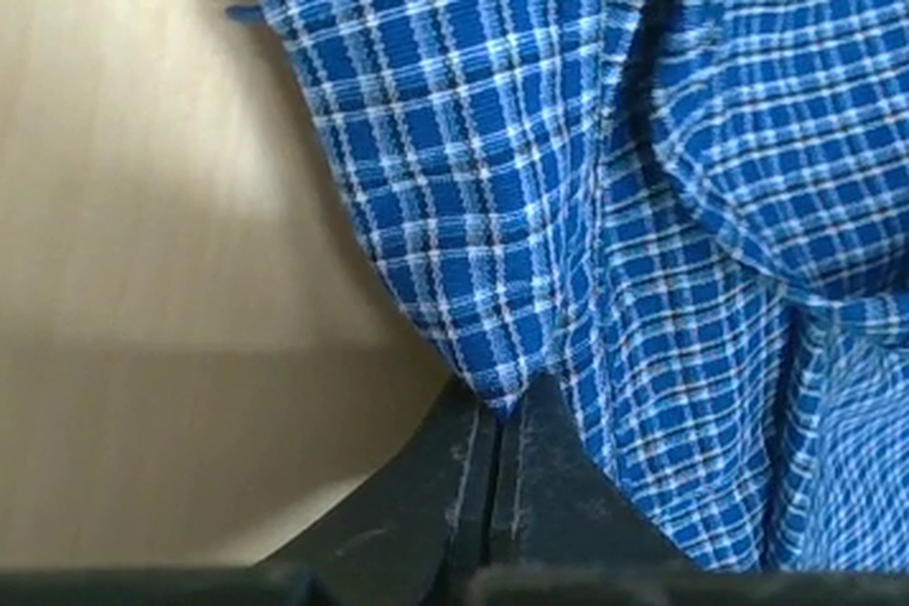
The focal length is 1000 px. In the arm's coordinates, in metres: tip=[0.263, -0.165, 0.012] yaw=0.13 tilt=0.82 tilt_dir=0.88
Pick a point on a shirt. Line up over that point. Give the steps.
Shirt: pixel (872, 36)
Going straight down, the gripper lands at: (485, 373)
Offset right in the image ≈ 0.070 m
Offset up in the image ≈ 0.046 m
Image right, in the arm's axes = (cos(yaw), sin(yaw)) = (cos(0.13), sin(0.13)) = (0.992, 0.130)
Image up, in the arm's axes = (-sin(yaw), cos(yaw)) = (-0.130, 0.992)
Move = offset right × image right + offset up × image up = 0.070 × (0.992, 0.130) + 0.046 × (-0.130, 0.992) = (0.063, 0.055) m
Target = tip + move = (0.263, -0.165) + (0.063, 0.055) = (0.326, -0.110) m
Length of the move = √(0.063² + 0.055²) = 0.084 m
Lined up before the move (within 0.02 m)? 0.084 ≥ 0.02, so no
